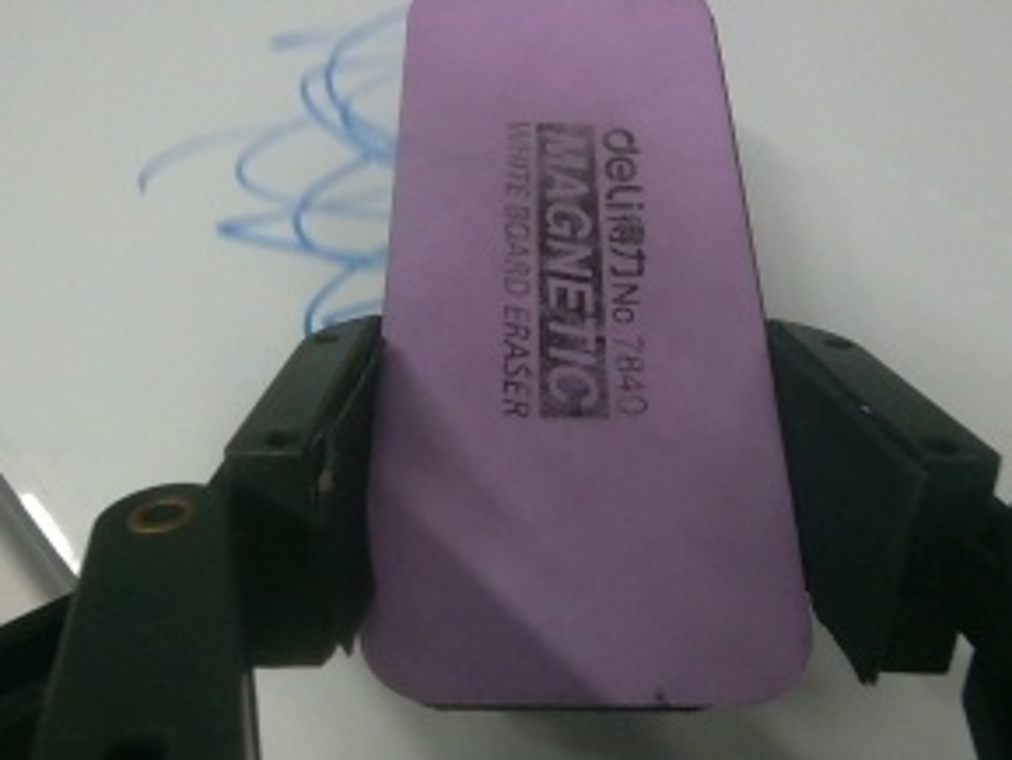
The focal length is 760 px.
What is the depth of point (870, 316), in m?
0.144
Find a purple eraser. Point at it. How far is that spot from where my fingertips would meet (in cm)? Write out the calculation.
Where the fingertips would meet: pixel (556, 383), depth ~ 11.2 cm
Purple eraser: pixel (586, 562), depth ~ 7.7 cm
Ahead = object depth - fingertip depth = 7.7 - 11.2 = -3.5 cm
Right of the fingertips ~ 0.0 cm
Down from the fingertips ~ 1.6 cm
Straight-line distance = sqrt(ahead**2 + right**2 + down**2) = sqrt((-3.5)**2 + 0.0**2 + 1.6**2) = 3.8 cm
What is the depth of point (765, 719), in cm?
11.6
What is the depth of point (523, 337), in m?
0.084
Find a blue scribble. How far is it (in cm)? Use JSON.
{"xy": [320, 208], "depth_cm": 16.5}
